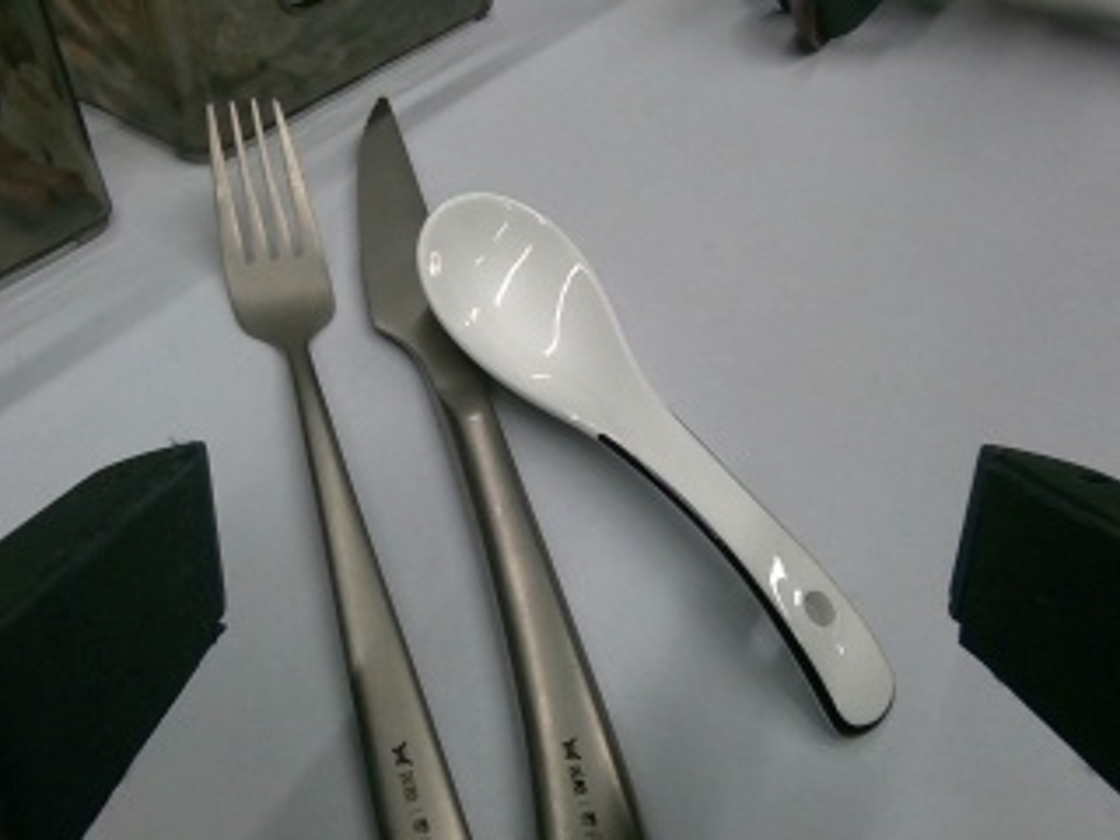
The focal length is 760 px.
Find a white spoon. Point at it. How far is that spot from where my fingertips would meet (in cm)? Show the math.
Where the fingertips would meet: pixel (582, 470), depth ≈ 11.4 cm
White spoon: pixel (516, 292), depth ≈ 16.9 cm
Forward = object depth - fingertip depth = 16.9 - 11.4 = 5.5 cm
Right of the fingertips ≈ -1.0 cm
Down from the fingertips ≈ -3.6 cm
Total distance = √(forward² + right² + down²) = √(5.5² + (-1.0)² + (-3.6)²) = 6.6 cm
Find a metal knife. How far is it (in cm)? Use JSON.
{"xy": [582, 789], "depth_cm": 11.6}
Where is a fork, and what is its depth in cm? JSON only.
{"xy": [278, 278], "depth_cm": 18.2}
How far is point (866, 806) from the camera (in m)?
0.124
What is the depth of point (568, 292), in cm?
17.4
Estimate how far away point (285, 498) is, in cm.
14.8
